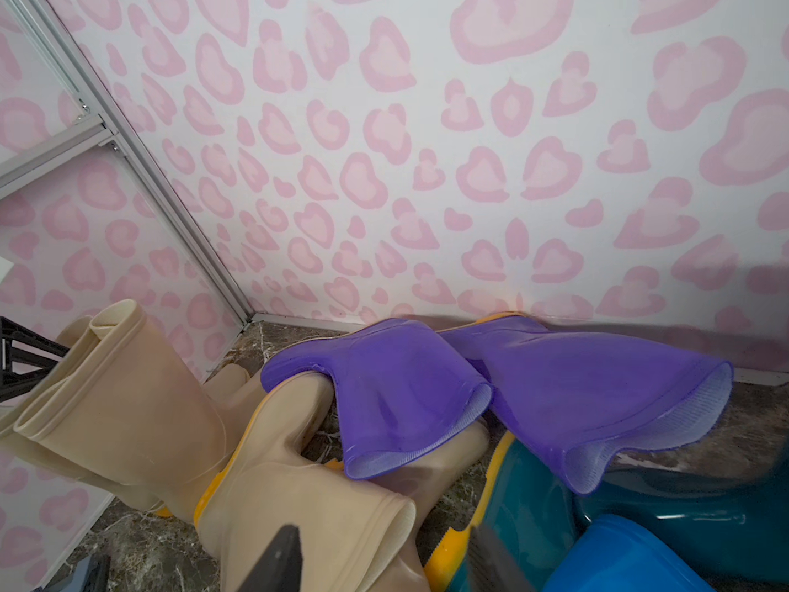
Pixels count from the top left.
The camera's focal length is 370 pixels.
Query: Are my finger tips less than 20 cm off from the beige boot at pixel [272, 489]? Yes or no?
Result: No.
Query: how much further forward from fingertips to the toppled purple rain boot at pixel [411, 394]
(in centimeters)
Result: That'd be 28.6 cm.
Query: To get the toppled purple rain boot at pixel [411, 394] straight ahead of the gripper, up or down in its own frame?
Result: It's down.
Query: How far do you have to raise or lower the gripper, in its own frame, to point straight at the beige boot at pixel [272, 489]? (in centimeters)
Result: Move 22.0 cm down.
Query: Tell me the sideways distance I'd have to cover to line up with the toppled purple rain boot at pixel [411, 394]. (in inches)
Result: Best guess: 1.3 in right.
